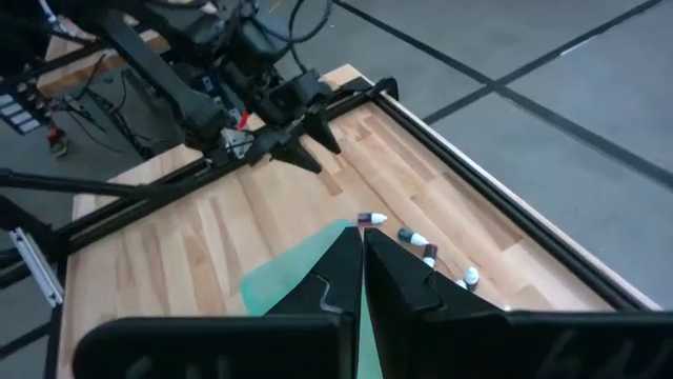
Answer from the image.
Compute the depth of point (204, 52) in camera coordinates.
46 centimeters
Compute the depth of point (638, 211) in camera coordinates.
136 centimeters
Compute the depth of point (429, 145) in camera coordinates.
66 centimeters
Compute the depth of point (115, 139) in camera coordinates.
163 centimeters
